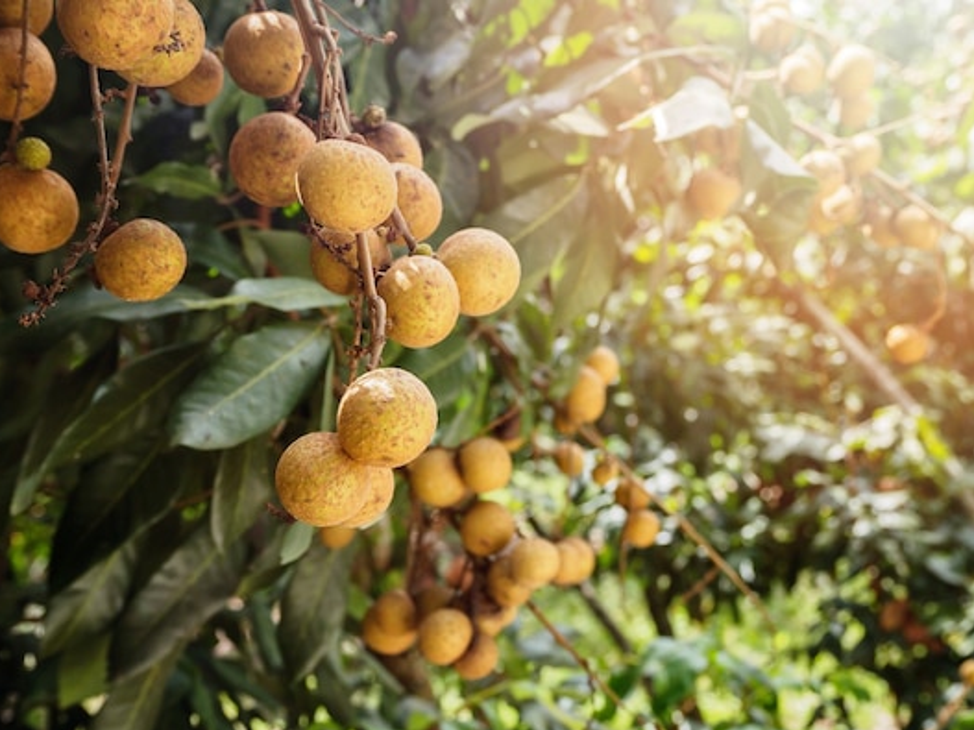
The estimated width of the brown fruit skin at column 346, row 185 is 2.5 cm.
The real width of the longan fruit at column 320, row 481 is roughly 2.3 cm.
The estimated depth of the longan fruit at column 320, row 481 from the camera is 32.7 cm.
